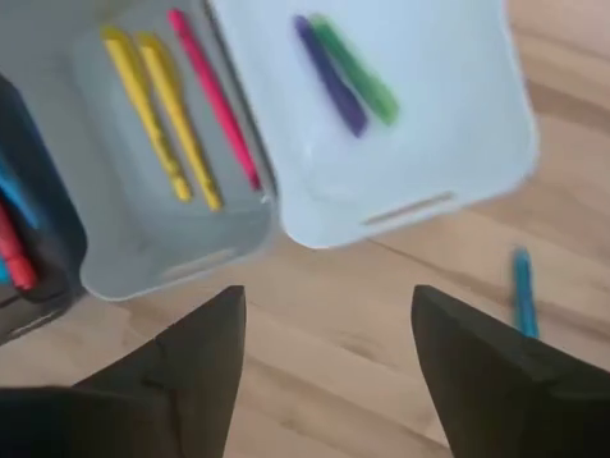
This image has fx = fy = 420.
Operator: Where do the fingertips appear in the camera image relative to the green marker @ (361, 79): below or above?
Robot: below
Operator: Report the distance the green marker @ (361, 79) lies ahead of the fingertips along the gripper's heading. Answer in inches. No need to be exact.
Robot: 8 in
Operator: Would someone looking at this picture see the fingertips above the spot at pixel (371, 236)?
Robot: no
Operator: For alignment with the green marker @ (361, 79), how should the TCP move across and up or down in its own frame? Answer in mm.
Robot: 35 mm to the right, then 54 mm up
